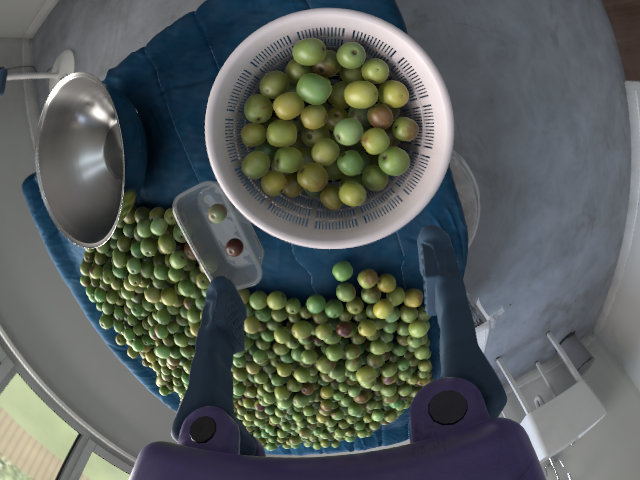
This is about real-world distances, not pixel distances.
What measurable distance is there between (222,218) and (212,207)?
22 millimetres

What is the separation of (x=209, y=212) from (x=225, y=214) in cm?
2.4

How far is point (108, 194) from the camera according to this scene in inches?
13.26

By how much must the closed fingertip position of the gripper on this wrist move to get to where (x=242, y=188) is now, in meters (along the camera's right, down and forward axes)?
(-0.092, -0.077, 0.140)

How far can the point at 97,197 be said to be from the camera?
1.072 ft

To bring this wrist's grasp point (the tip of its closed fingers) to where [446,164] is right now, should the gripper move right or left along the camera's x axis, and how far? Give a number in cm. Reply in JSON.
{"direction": "right", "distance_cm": 13.3}

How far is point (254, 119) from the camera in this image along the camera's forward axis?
257 mm

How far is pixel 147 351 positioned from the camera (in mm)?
472

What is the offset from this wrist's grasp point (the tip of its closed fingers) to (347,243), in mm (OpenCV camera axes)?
(28, -15, 147)

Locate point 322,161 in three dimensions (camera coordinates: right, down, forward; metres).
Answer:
(0.003, -0.090, 0.280)

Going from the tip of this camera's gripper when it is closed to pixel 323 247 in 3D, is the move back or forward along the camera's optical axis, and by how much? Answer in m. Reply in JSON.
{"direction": "forward", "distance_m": 0.150}

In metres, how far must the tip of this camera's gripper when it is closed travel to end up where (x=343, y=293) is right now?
0.263

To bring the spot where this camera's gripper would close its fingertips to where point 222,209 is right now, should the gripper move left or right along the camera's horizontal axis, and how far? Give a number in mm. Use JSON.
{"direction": "left", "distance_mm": 144}

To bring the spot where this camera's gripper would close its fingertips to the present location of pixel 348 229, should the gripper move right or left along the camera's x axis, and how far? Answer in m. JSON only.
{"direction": "right", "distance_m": 0.030}

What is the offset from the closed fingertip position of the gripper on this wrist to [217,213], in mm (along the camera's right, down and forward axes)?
(-149, -56, 202)

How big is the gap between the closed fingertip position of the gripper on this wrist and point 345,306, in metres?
0.319

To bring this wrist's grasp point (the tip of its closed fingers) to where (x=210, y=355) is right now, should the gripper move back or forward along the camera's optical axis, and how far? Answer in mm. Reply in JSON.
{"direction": "back", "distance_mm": 50}

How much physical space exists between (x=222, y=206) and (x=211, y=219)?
25 millimetres

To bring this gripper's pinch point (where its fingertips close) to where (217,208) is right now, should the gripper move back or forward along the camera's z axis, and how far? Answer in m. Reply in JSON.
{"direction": "forward", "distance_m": 0.203}

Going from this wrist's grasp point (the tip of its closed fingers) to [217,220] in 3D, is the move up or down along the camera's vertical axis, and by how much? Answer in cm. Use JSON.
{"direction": "up", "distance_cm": 4.7}
